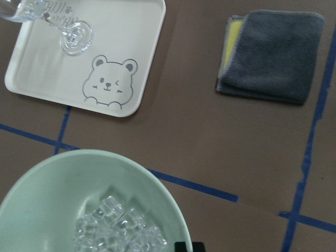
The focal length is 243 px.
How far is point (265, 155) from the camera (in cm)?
33.3
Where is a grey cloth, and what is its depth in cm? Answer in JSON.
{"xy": [273, 55], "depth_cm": 33.5}
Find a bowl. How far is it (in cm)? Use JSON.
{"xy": [63, 184], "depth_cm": 18.9}
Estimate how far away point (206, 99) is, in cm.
37.0
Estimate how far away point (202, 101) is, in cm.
37.2
